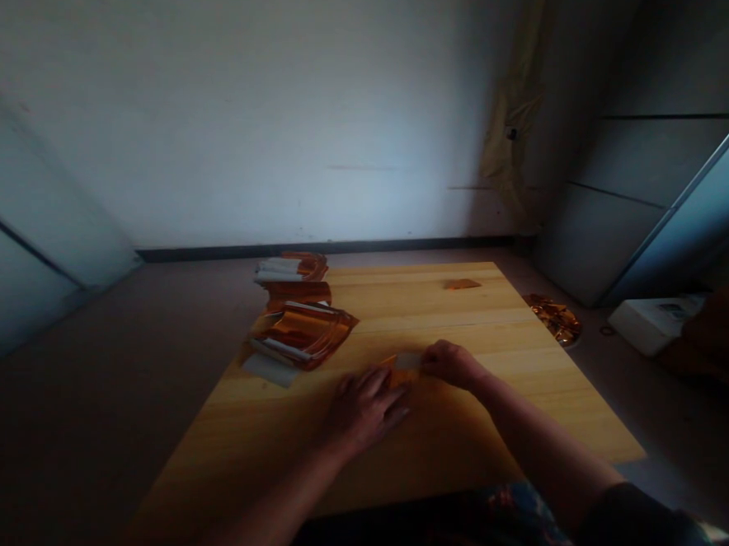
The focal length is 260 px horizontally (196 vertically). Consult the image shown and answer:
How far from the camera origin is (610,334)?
1.021m

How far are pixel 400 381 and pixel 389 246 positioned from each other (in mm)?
1543

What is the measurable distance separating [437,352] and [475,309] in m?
0.202

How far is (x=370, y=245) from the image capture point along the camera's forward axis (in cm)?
187.2

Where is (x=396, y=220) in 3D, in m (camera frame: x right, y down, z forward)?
(0.204, -0.453, 1.681)

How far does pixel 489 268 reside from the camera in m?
0.706

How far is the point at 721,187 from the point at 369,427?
1.388m

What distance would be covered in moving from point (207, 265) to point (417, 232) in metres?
1.359

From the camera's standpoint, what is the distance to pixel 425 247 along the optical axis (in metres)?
1.918

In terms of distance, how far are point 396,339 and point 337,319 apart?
0.130 metres

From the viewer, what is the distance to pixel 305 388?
45.6cm

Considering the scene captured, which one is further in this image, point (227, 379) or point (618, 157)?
point (618, 157)

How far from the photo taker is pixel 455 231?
71.95 inches

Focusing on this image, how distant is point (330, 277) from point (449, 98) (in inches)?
52.95

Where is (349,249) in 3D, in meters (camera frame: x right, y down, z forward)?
(-0.096, -0.224, 1.913)

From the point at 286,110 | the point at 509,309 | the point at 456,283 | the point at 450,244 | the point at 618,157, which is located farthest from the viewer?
the point at 450,244

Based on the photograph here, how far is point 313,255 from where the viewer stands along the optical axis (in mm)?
721

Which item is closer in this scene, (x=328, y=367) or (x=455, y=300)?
(x=328, y=367)

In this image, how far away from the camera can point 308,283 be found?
65.3cm

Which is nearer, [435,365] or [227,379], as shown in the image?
[435,365]

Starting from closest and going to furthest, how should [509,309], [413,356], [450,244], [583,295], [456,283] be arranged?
[413,356]
[509,309]
[456,283]
[583,295]
[450,244]

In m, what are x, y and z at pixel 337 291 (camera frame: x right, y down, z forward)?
(-0.063, 0.059, 0.696)

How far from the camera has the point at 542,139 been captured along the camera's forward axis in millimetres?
1246
